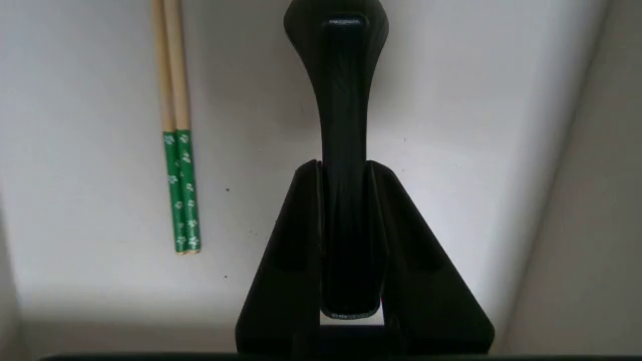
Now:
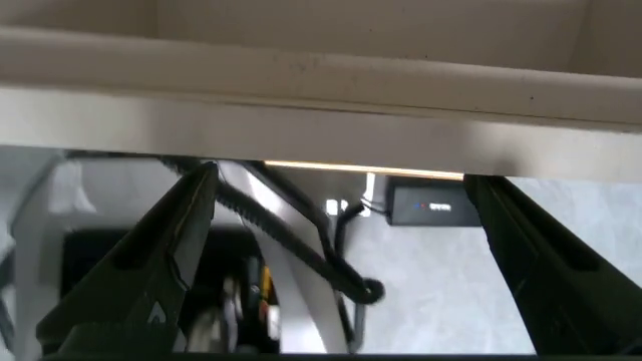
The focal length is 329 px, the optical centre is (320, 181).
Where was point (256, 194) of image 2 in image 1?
out of view
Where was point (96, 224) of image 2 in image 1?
out of view
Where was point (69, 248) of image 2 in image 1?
out of view
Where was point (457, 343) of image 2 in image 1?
out of view
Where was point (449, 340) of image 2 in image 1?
out of view
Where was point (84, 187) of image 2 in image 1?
out of view
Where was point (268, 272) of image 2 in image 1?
out of view
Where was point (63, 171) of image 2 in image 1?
out of view
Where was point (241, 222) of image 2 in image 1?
out of view
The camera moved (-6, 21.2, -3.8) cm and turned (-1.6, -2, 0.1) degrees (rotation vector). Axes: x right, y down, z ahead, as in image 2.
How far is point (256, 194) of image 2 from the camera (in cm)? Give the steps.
Same point in image 1: out of view, so can't triangulate
Depth by eye ≈ 44.5 cm
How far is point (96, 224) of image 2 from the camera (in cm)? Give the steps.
Same point in image 1: out of view, so can't triangulate
Depth by eye ≈ 47.4 cm
